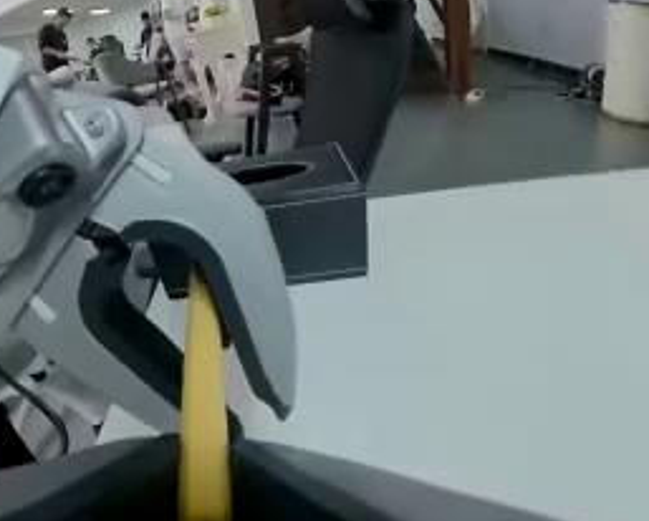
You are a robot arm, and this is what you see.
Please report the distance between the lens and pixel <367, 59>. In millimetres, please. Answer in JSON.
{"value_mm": 644}
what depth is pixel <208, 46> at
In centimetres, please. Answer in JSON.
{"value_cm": 261.4}
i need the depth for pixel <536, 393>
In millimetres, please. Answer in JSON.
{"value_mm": 258}
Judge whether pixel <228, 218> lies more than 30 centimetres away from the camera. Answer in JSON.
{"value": false}
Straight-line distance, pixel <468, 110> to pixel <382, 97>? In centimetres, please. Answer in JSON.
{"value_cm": 240.2}
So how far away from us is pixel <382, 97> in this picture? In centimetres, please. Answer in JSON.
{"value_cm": 60.4}
